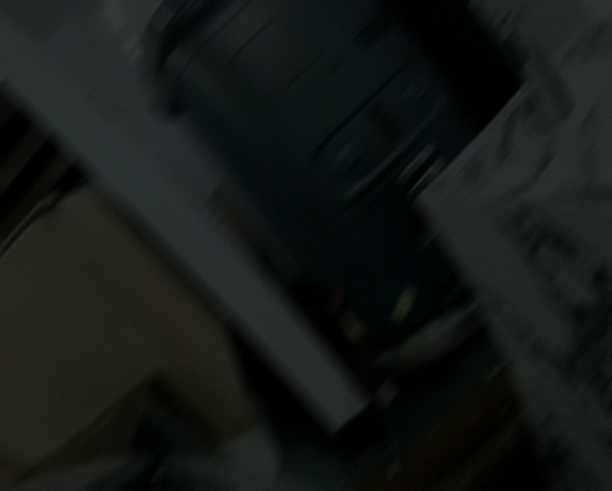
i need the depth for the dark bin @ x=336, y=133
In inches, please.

30 inches

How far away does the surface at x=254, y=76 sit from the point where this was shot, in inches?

28 inches

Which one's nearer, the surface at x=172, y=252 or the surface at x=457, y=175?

the surface at x=457, y=175

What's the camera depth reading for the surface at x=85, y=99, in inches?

21 inches

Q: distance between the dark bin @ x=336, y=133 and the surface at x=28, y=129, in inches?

75 inches

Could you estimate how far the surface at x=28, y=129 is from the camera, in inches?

62 inches

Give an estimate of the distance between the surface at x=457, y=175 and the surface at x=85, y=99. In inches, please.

24 inches

